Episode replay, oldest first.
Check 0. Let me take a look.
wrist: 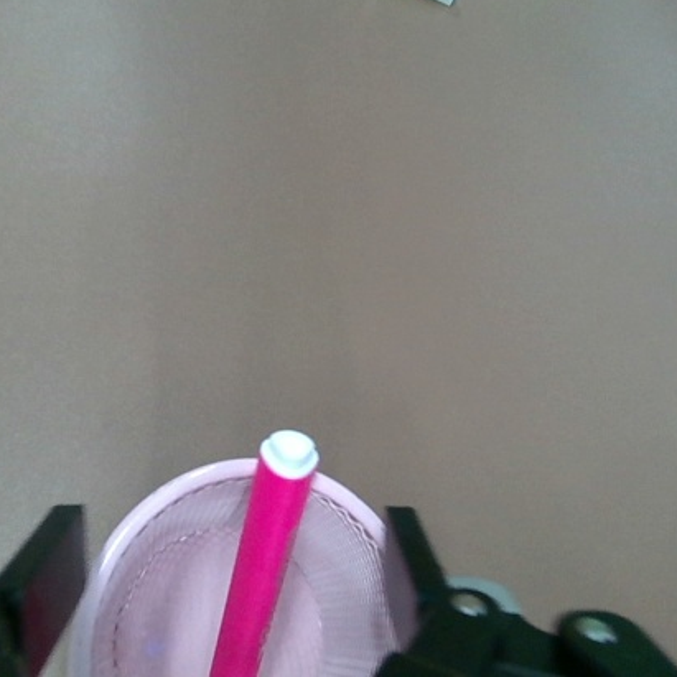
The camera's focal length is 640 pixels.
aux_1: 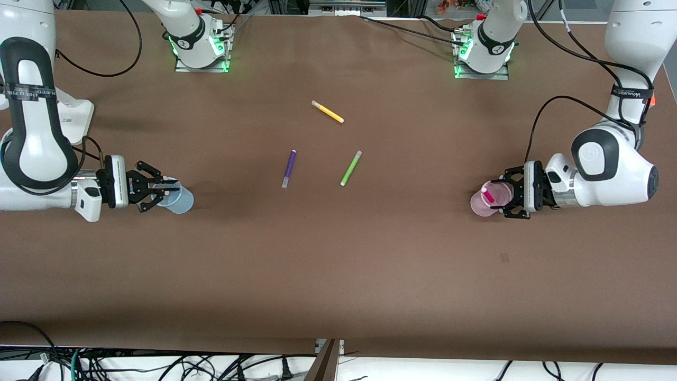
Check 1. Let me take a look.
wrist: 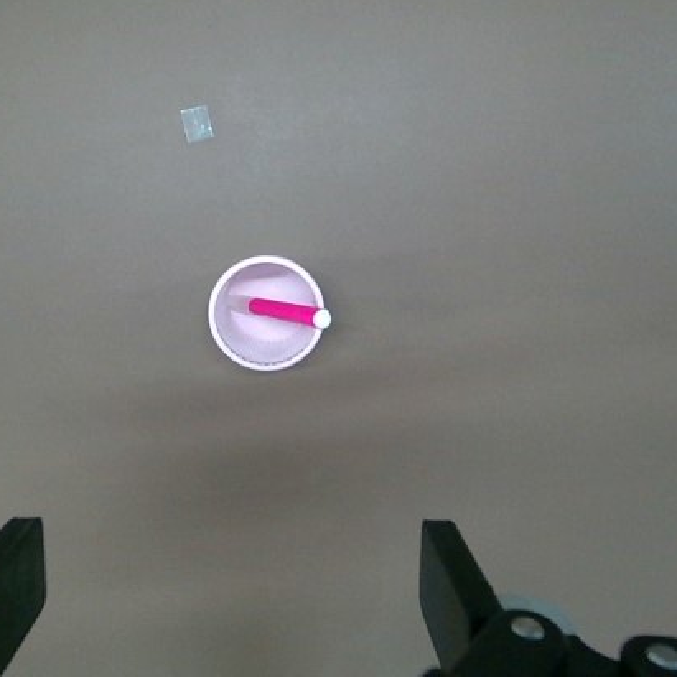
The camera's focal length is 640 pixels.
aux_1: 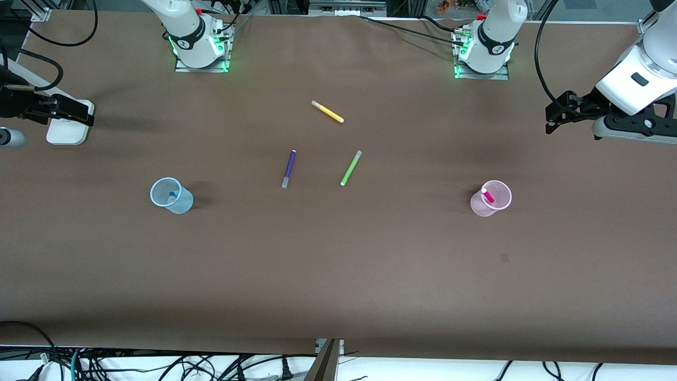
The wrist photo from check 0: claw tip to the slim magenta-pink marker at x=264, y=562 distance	2cm
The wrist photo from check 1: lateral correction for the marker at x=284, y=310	right
